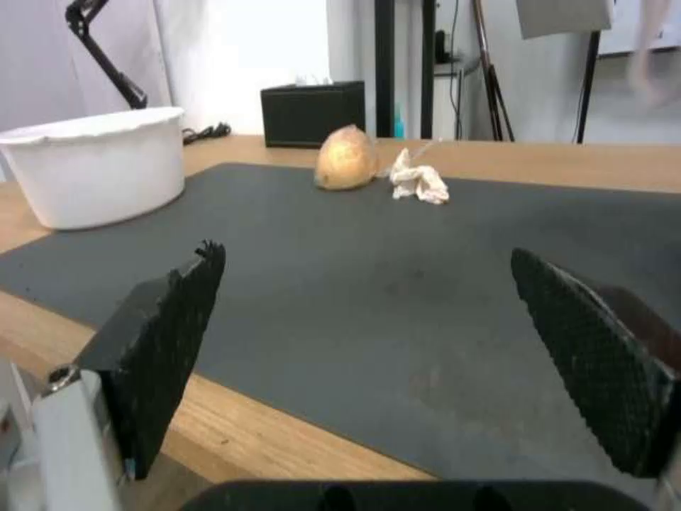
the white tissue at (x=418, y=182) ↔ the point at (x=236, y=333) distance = 289 mm
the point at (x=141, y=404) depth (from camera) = 75 mm
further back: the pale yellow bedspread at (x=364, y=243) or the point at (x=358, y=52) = Not in view
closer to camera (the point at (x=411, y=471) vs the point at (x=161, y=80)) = The point at (x=411, y=471)
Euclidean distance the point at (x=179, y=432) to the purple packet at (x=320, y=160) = Not found
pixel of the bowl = (x=96, y=163)
